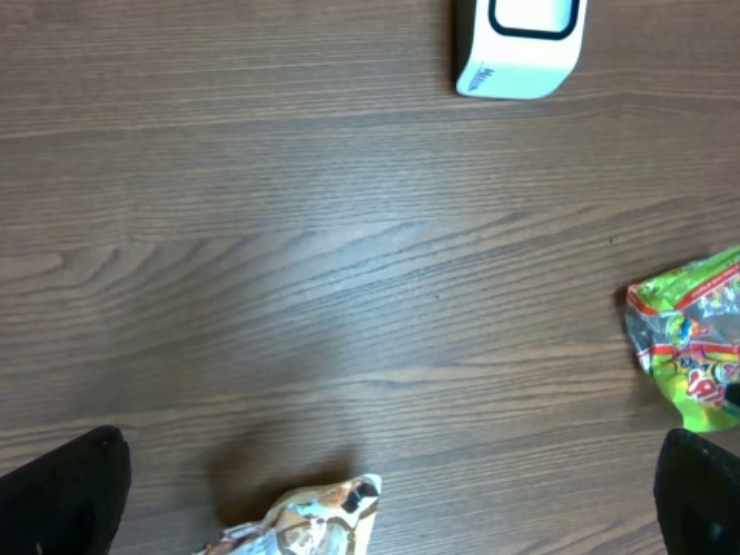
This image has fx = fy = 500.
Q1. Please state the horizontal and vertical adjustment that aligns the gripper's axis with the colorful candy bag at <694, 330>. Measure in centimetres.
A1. The gripper should go 27.6 cm right and 16.5 cm down.

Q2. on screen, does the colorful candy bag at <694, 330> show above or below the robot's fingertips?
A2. In the photo, the colorful candy bag at <694, 330> is above the robot's fingertips.

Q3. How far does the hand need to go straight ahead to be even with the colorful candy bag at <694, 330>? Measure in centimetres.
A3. Still 31.0 cm.

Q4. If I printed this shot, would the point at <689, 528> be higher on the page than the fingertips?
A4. No.

